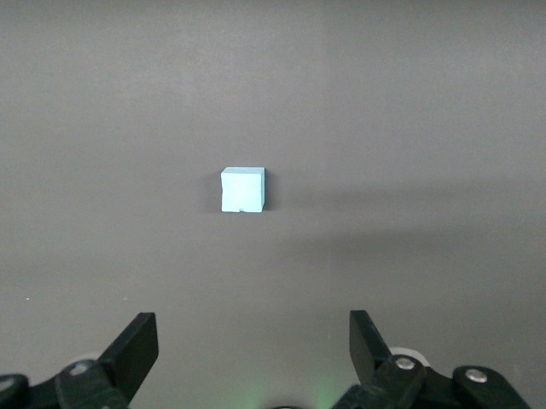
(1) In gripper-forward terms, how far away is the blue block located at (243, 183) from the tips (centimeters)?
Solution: 33.2 centimeters.
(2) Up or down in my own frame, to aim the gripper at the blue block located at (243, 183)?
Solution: Up.
